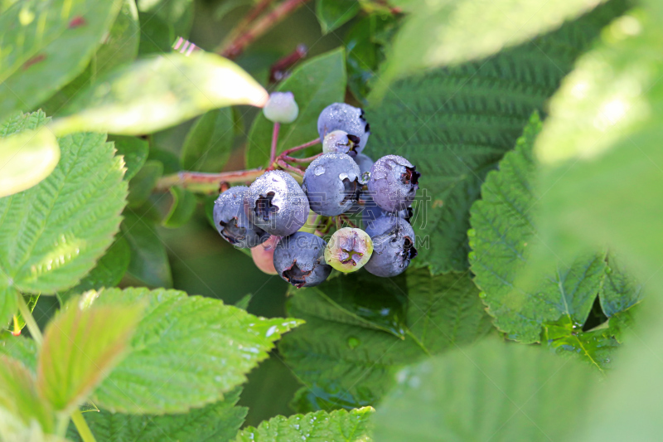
1. Looking at this photo, is the unripe green blueberry at (348, 250) or the spot at pixel (545, 287) farther from where the picture was taken?
A: the unripe green blueberry at (348, 250)
B: the spot at pixel (545, 287)
B
2. Looking at this photo, is the blueberry cluster or the spot at pixel (547, 65) farther from where the picture was taken?
A: the blueberry cluster
B: the spot at pixel (547, 65)
B
3. Looking at this photo, is the spot at pixel (602, 217) or the blueberry at (277, 203) farther from where the picture was taken?
A: the spot at pixel (602, 217)
B: the blueberry at (277, 203)
B
